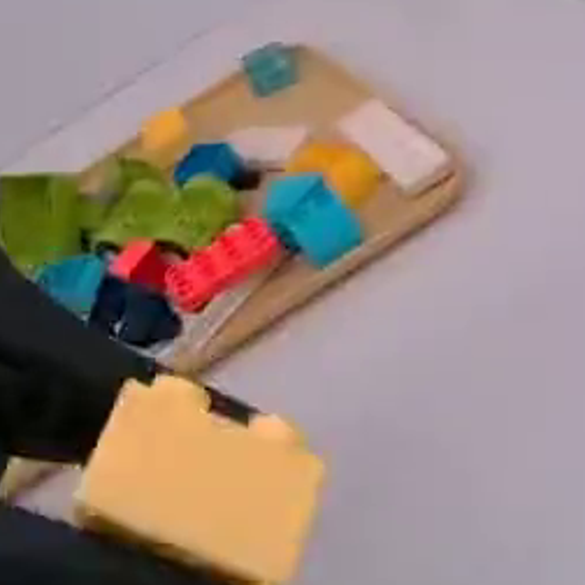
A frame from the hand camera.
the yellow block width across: 0.021 metres
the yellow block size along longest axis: 0.033 metres
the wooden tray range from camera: 0.635 metres
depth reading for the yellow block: 0.129 metres
